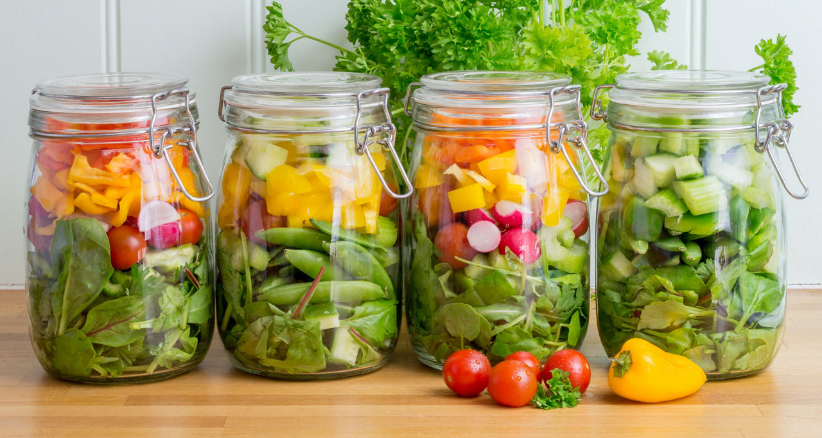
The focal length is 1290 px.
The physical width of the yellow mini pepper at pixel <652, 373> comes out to 3.1 cm.
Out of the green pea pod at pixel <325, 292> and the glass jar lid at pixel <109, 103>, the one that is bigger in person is the glass jar lid.
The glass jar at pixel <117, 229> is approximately 10.2 cm in width.
